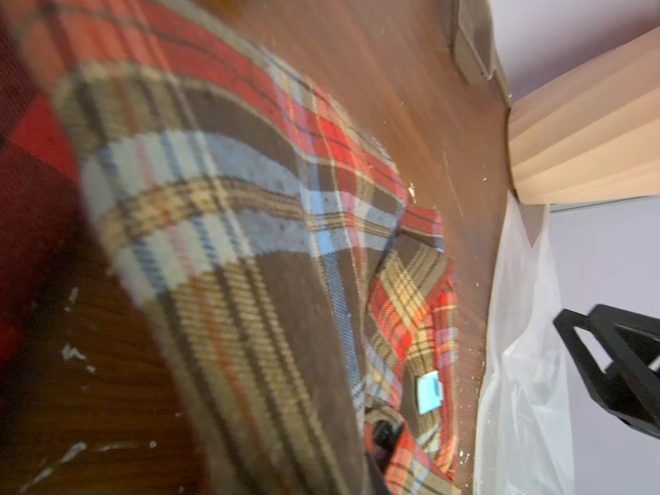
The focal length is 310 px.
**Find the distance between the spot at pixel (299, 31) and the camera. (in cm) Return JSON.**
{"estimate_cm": 18.1}

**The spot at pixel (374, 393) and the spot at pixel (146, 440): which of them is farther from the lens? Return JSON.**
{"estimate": "spot at pixel (374, 393)"}

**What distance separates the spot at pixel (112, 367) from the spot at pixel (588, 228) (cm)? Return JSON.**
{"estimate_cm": 85.2}

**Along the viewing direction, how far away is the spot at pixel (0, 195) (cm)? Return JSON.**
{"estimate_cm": 7.3}

